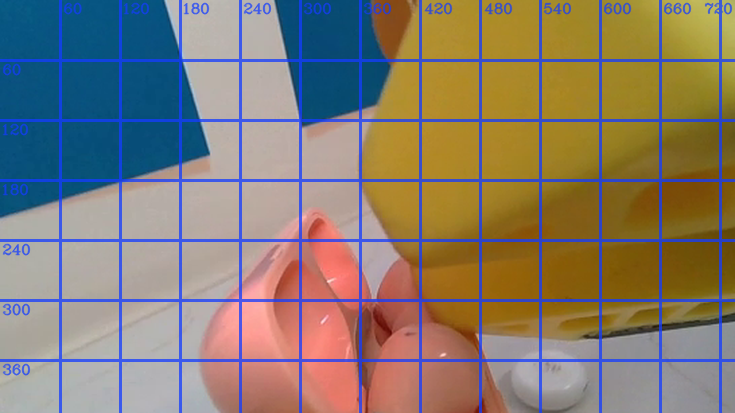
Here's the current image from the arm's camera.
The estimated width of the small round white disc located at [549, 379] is 49 millimeters.
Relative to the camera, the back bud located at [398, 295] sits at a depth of 88 millimeters.
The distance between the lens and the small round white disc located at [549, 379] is 341 millimeters.
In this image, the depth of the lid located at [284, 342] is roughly 56 millimeters.
